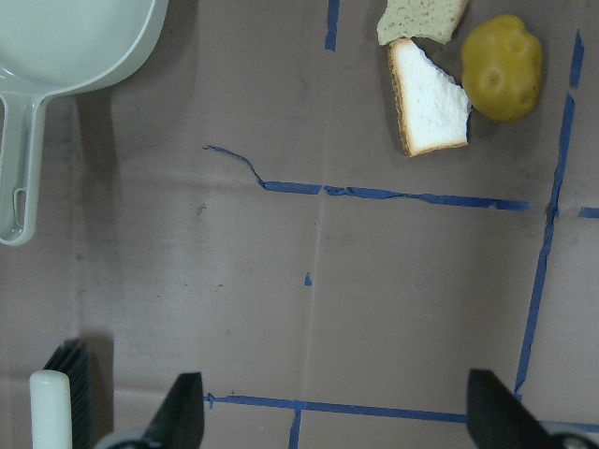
### Would someone who claims the pale green dustpan lies left of the image centre be mistaken?
1: no
2: yes
1

### Sorting the image centre and the pale green dustpan by x ascending, which comes first, the centre or the object?
1: the centre
2: the object
2

